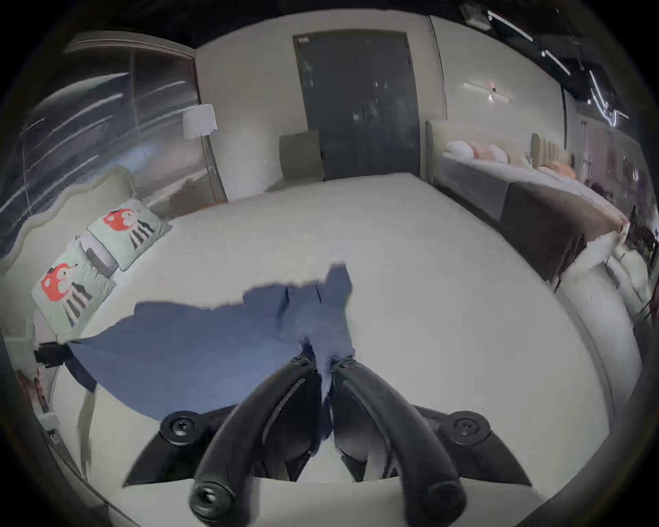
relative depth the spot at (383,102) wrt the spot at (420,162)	-47.9 centimeters
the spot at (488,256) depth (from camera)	34.6 centimeters
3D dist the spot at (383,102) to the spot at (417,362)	274.2 centimeters
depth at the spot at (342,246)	45.2 centimeters
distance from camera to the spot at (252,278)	40.3 centimeters
